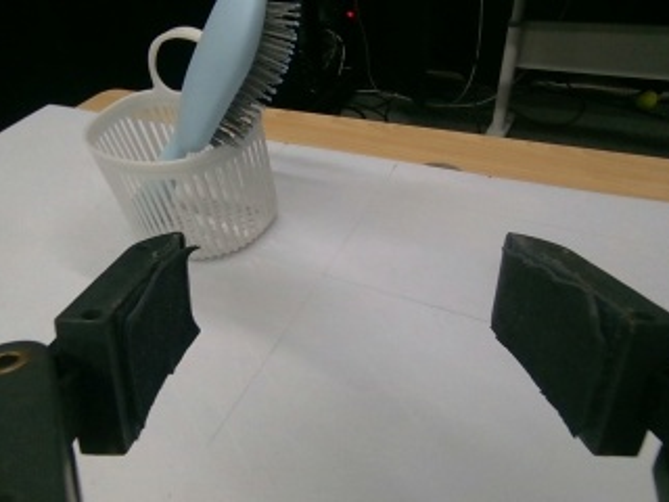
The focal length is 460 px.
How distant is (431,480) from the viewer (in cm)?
21.6

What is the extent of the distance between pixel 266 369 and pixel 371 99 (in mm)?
1898

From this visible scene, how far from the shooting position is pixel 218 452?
0.233m

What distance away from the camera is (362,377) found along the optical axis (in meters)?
0.259

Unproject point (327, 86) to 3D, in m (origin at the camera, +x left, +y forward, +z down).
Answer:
(0.034, 1.984, -0.718)

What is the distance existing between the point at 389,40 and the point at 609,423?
6.484 feet

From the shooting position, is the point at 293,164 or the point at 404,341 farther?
the point at 293,164

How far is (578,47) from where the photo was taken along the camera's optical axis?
1.441 m

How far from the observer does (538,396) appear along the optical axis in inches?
9.53

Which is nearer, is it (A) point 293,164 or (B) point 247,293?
(B) point 247,293

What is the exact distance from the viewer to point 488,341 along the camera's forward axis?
26.9 cm

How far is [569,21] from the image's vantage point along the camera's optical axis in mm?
1423

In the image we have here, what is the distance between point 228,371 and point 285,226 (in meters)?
0.133

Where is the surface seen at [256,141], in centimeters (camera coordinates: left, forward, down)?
(5.3, 30.3, -7.4)

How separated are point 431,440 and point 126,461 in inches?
6.27

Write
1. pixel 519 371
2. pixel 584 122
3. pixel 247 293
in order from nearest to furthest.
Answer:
pixel 519 371 < pixel 247 293 < pixel 584 122

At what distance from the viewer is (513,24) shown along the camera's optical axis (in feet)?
4.720
